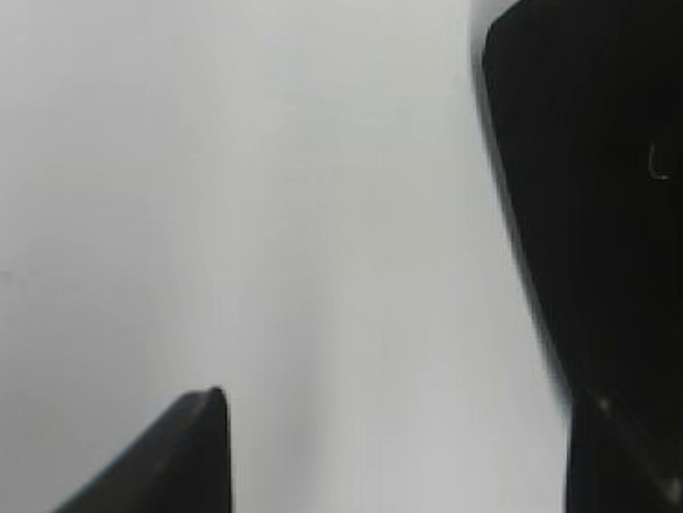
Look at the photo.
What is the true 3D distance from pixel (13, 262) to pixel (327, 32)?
12.8 cm

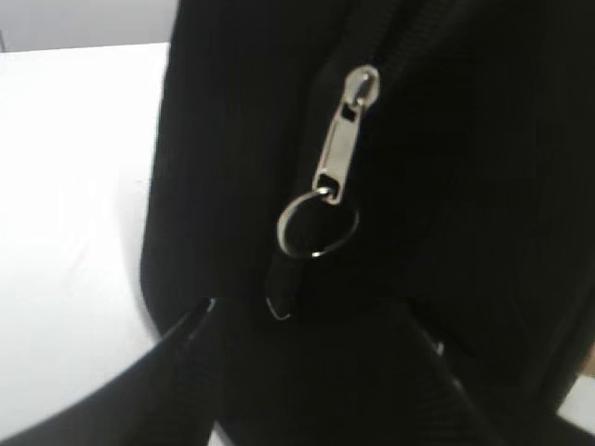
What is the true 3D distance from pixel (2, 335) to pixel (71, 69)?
24.9 cm

